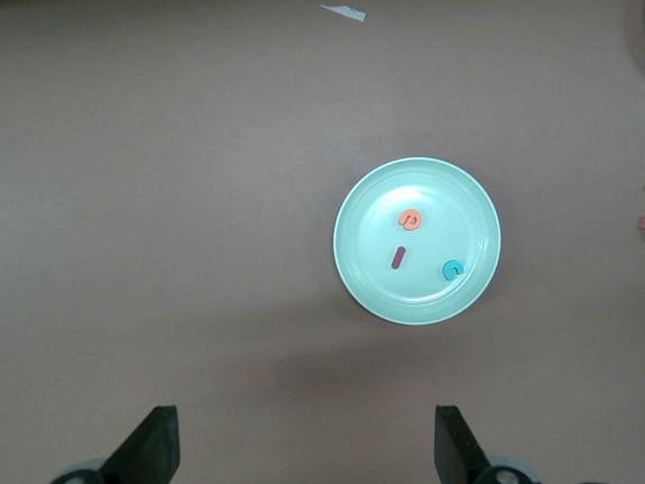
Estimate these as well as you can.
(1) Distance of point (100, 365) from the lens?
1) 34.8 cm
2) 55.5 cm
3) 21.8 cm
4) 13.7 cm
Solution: 2
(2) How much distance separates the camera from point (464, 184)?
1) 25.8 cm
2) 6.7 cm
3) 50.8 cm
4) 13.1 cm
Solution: 3
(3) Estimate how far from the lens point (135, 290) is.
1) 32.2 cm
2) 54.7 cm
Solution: 2
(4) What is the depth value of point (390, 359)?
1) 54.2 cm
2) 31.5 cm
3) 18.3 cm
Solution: 1
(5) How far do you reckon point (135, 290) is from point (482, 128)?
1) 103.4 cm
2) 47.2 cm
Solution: 2
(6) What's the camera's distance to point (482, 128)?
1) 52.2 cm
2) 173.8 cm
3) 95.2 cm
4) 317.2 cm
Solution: 1
